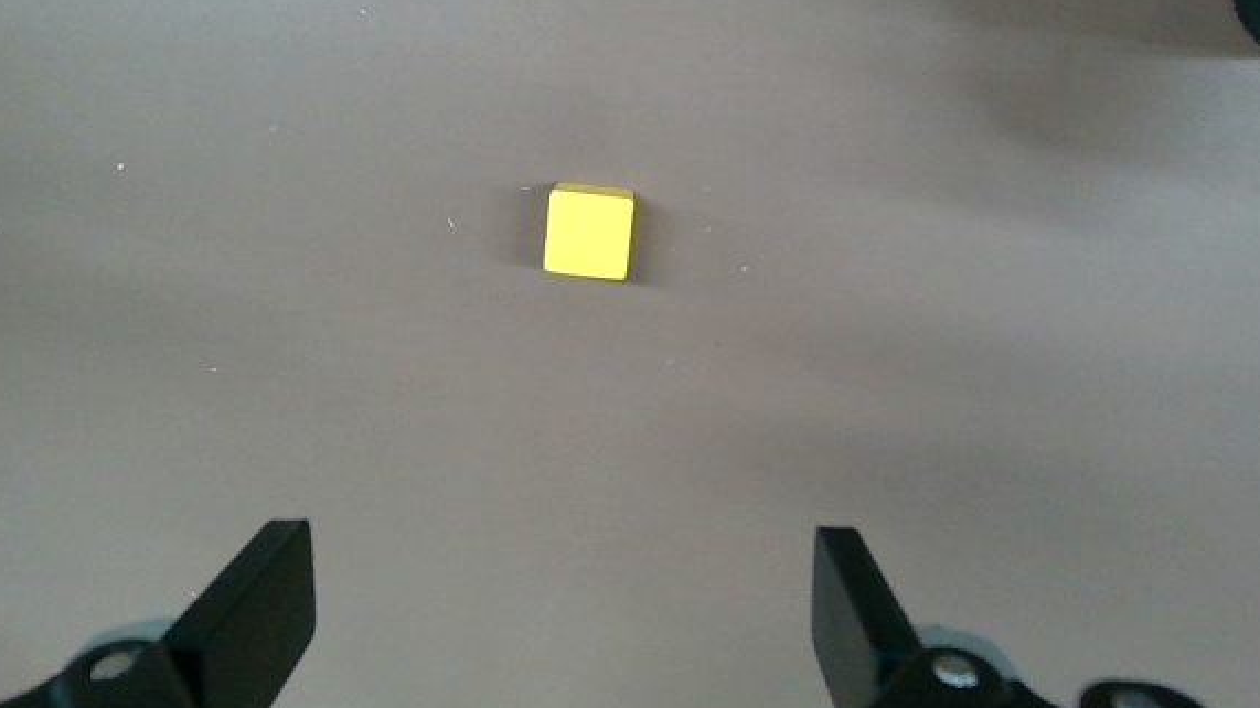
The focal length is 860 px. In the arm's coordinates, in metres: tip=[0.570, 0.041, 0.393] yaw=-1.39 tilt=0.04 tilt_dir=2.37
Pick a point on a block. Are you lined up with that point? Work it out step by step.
Block: at (590, 232)
Where the gripper would land: (621, 257)
Gap right in the image ≈ -0.018 m
Gap up in the image ≈ 0.015 m
Image right, in the arm's axes = (cos(yaw), sin(yaw)) = (cos(-1.39), sin(-1.39)) = (0.180, -0.984)
Image up, in the arm's axes = (-sin(yaw), cos(yaw)) = (0.984, 0.180)
Move = gap right × image right + gap up × image up = -0.018 × (0.180, -0.984) + 0.015 × (0.984, 0.180) = (0.012, 0.020) m
Goal = tip + move = (0.570, 0.041) + (0.012, 0.020) = (0.582, 0.061) m
Distance to move = √(0.012² + 0.020²) = 0.023 m
Lined up (within 0.02 m)? 0.023 ≥ 0.02, so no
